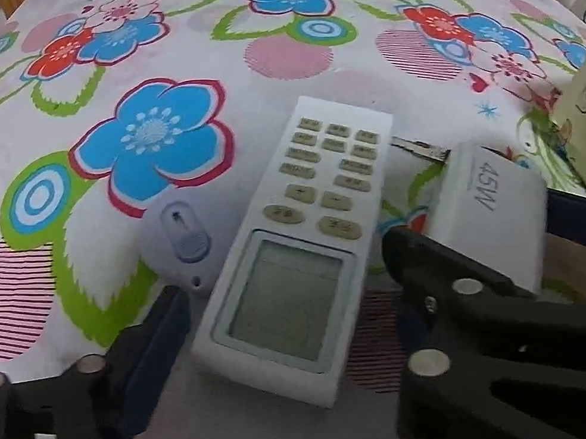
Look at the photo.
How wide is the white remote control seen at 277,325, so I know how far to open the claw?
4.2 cm
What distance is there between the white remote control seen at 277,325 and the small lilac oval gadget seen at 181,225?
5.3 cm
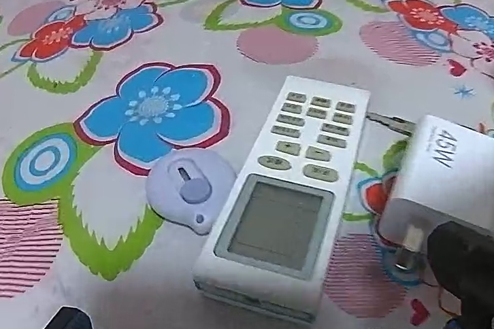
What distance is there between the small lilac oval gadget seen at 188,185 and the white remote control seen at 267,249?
5.0 cm
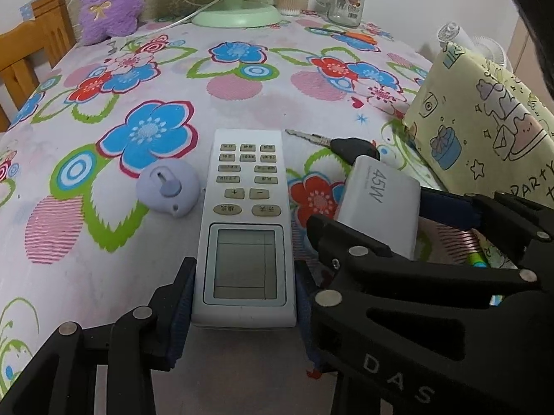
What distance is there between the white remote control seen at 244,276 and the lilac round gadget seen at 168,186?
7.3 cm
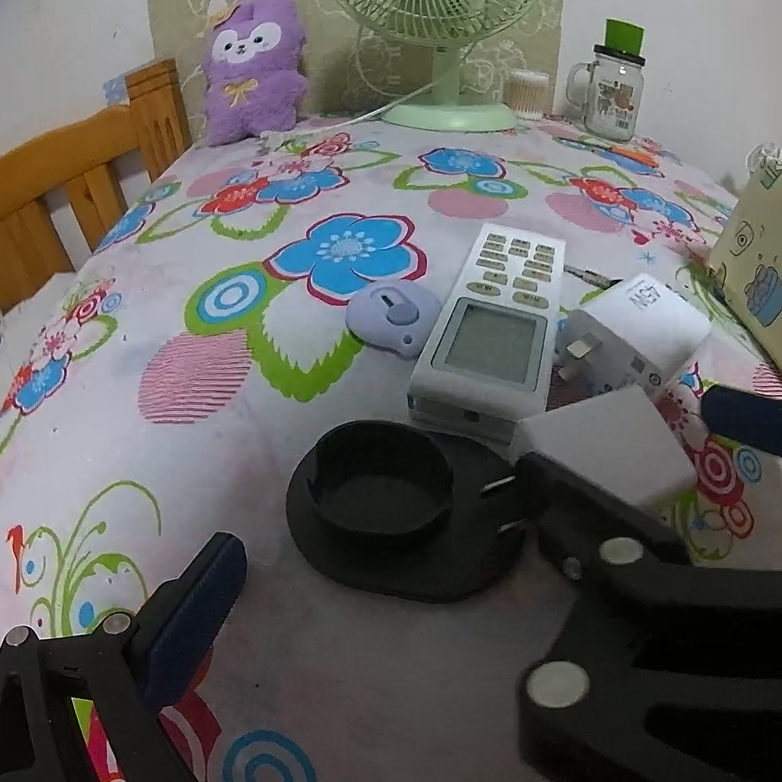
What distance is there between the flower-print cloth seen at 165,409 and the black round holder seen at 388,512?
10.1 cm
